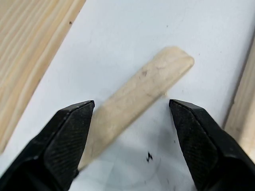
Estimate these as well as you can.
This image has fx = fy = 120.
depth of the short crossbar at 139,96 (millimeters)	99
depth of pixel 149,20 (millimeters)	124
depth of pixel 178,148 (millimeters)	88
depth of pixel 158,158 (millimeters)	90
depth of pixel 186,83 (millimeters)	100
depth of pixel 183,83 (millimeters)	101
